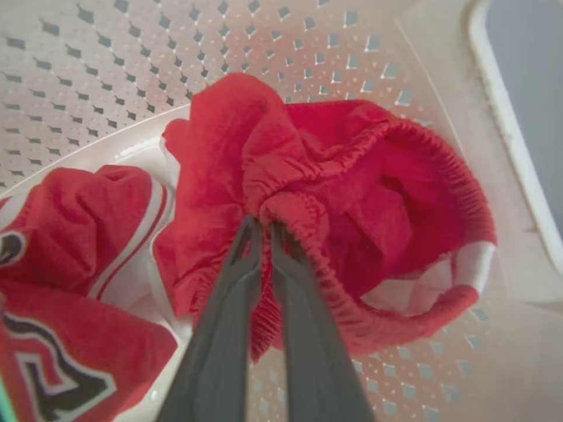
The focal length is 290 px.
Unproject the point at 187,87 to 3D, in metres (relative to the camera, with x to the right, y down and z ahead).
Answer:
(-0.054, -0.072, 0.165)

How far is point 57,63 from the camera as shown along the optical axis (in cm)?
11.3

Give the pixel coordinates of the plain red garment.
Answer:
(358, 175)

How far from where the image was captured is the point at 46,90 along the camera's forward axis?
0.12m

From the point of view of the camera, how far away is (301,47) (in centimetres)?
14.8

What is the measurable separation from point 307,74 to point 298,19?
0.111 ft

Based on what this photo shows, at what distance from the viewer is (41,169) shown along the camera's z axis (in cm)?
17.6

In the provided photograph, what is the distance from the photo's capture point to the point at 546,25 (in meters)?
0.26

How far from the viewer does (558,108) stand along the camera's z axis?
268 millimetres

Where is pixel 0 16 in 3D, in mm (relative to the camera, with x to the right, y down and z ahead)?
(-90, -63, 84)

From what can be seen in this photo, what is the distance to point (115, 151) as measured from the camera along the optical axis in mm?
194

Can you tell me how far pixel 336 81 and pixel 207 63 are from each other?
0.229 ft

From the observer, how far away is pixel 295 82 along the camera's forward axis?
0.572 ft

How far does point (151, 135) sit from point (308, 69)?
11.3 centimetres
